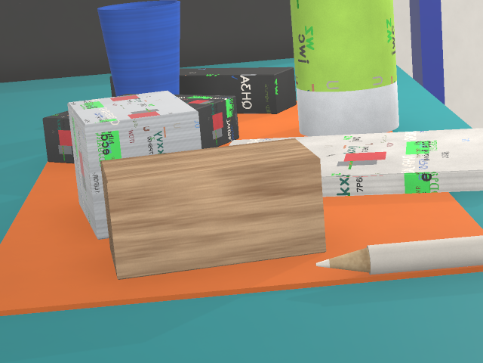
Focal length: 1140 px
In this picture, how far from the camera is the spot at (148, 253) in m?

~0.635 metres

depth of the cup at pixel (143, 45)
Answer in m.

~1.063 metres

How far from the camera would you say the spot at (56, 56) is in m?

~1.505 metres

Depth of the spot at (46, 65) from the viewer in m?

~1.508 metres

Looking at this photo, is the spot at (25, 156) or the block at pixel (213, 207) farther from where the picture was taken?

the spot at (25, 156)

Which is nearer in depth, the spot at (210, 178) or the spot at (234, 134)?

the spot at (210, 178)

